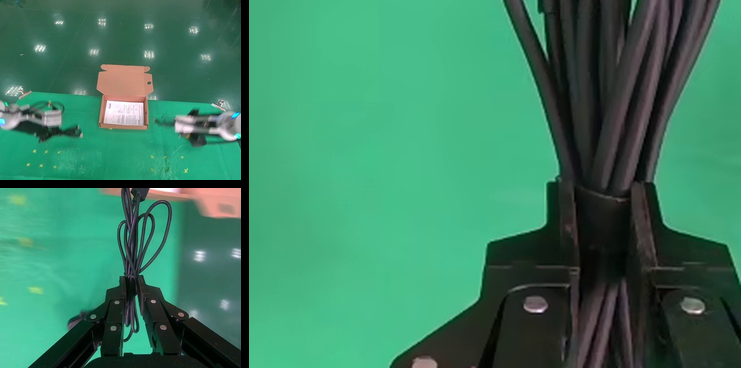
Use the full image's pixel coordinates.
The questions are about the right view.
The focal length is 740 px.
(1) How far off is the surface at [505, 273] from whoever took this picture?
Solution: 5.1 inches
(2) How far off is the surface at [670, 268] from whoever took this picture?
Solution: 5.0 inches
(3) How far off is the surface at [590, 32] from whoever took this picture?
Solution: 5.7 inches
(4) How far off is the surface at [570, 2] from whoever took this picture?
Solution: 5.8 inches
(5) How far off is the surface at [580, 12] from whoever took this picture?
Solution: 5.7 inches
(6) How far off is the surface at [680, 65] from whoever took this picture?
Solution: 5.8 inches
